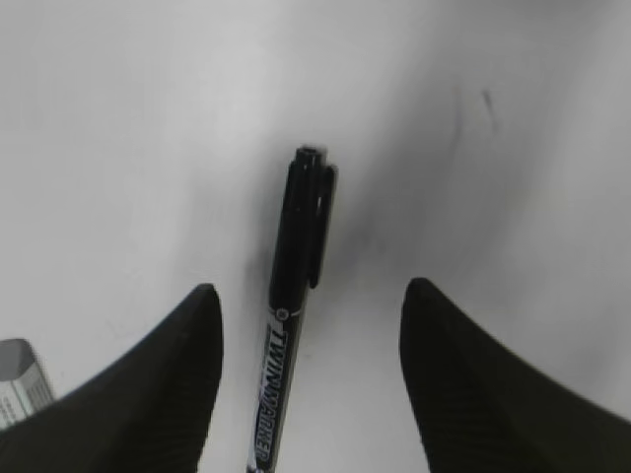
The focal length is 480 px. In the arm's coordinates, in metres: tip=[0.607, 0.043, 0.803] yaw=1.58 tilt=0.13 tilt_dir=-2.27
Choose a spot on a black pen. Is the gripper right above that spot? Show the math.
Black pen: at (310, 189)
Spot straight below the gripper: (320, 270)
Error right in the picture ≈ -0.003 m
Error up in the picture ≈ 0.027 m
Picture right, in the arm's axes = (cos(yaw), sin(yaw)) = (cos(1.58), sin(1.58)) = (-0.009, 1.000)
Picture up, in the arm's axes = (-sin(yaw), cos(yaw)) = (-1.000, -0.009)
Move = error right × picture right + error up × picture up = -0.003 × (-0.009, 1.000) + 0.027 × (-1.000, -0.009) = (-0.027, -0.003) m
New position = tip + move = (0.607, 0.043) + (-0.027, -0.003) = (0.580, 0.040) m
Length of the move = √((-0.027)² + (-0.003)²) = 0.027 m
Lined up (within 0.02 m)? 0.027 ≥ 0.02, so no
